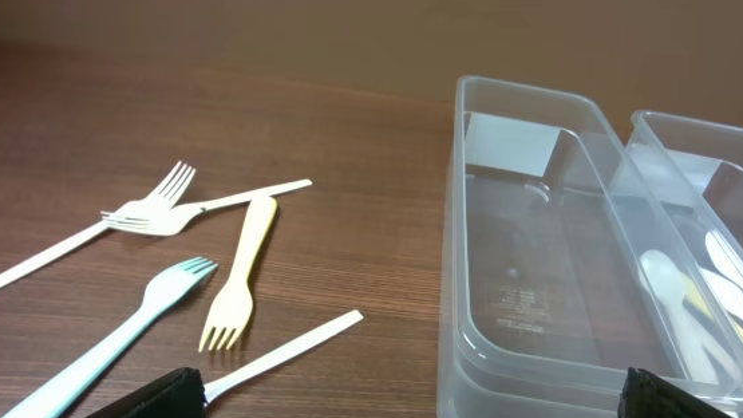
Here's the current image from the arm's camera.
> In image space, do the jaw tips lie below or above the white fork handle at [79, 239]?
The jaw tips appear below the white fork handle at [79, 239] in the shot.
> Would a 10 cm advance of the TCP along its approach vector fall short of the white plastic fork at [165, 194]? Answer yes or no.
Yes
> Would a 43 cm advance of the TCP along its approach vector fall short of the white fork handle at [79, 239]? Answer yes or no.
No
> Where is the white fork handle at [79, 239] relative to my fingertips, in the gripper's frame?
Using the gripper's own axes, the move from the fingertips to the white fork handle at [79, 239] is 9.5 in left, 2.7 in down and 8.2 in forward.
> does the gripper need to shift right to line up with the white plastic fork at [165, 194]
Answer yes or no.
No
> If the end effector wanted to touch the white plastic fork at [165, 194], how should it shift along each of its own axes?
It's 8.1 in left, 2.2 in down and 10.4 in forward.
